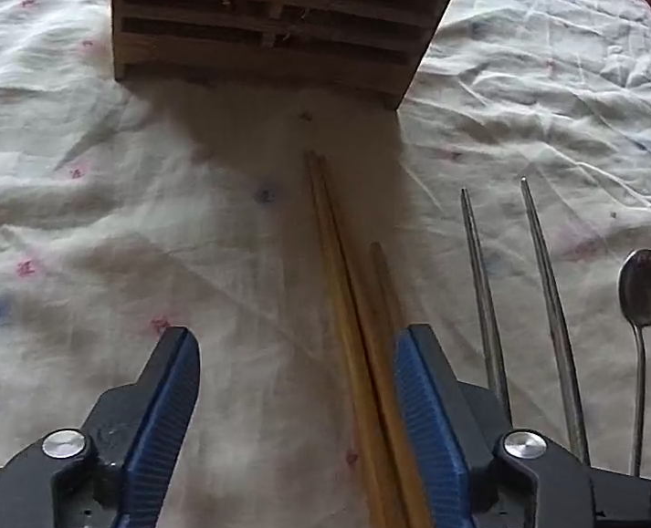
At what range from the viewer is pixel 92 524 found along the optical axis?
0.226 ft

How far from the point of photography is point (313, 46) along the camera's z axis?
0.24 metres

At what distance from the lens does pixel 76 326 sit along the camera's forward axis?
0.569 feet

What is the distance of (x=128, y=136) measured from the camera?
21.8 centimetres

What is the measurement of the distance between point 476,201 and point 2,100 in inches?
8.61

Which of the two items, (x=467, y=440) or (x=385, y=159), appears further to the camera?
(x=385, y=159)

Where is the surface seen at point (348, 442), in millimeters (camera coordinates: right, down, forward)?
(8, 59, 180)

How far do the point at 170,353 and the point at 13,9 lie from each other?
9.33 inches

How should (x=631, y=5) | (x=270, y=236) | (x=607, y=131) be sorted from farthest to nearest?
(x=631, y=5) > (x=607, y=131) > (x=270, y=236)

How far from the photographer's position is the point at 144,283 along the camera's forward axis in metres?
0.19

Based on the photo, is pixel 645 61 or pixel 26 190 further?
pixel 645 61

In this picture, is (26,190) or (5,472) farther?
(26,190)

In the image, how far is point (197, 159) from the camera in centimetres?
22.1

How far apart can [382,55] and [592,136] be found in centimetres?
14.6

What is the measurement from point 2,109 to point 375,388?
19.1 centimetres

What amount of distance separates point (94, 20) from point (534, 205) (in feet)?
0.78

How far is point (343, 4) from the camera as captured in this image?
0.714ft

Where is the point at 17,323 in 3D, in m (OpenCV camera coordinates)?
(-0.102, 0.022, 0.168)

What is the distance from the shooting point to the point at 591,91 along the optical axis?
0.33m

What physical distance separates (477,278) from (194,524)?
0.15 metres

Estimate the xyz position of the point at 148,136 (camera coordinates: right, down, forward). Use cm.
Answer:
(-7.3, -5.2, 22.1)

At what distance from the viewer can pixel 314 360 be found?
192mm

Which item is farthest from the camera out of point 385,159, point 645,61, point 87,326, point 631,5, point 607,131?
point 631,5
